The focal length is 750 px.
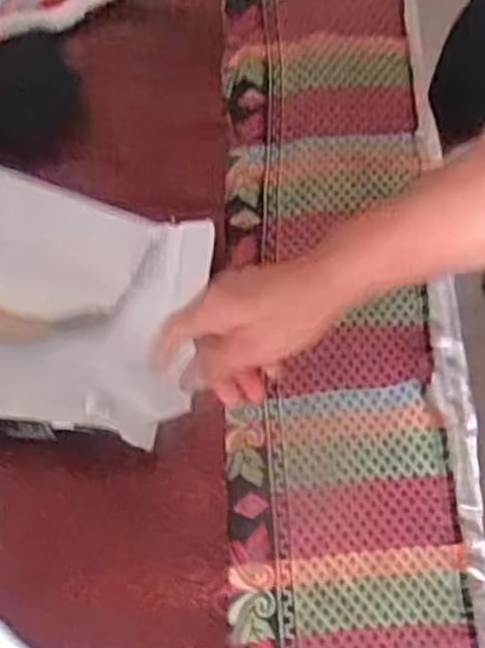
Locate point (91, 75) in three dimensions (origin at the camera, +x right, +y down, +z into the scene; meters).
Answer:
(-0.171, -0.268, 0.919)

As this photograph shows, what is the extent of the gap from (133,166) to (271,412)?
1.076ft

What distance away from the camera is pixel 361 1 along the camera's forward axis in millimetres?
1010

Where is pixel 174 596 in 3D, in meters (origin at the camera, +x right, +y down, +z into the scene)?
(-0.062, 0.247, 0.642)

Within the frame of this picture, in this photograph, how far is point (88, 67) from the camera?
92.7 cm

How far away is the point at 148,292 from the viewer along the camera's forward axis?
76.9 cm

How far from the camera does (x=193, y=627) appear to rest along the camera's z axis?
24.60 inches

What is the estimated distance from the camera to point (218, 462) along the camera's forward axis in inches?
27.71

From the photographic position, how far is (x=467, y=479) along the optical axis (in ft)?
2.287

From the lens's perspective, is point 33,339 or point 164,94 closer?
point 33,339

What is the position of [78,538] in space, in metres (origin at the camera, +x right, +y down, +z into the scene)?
(-0.155, 0.203, 0.677)

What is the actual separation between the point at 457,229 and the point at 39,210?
1.808 ft

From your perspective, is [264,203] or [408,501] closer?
[408,501]

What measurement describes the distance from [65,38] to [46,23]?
2.6cm

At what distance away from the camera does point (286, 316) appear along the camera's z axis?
438mm

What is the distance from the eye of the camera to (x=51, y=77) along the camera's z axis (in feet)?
3.233

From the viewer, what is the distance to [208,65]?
95.2 centimetres

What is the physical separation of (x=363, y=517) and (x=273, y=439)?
115 mm

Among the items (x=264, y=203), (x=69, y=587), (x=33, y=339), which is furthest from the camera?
(x=264, y=203)

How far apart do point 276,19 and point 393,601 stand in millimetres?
692

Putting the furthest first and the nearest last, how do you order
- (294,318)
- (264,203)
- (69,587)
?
(264,203)
(69,587)
(294,318)

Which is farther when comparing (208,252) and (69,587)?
(208,252)

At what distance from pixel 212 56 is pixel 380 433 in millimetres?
500
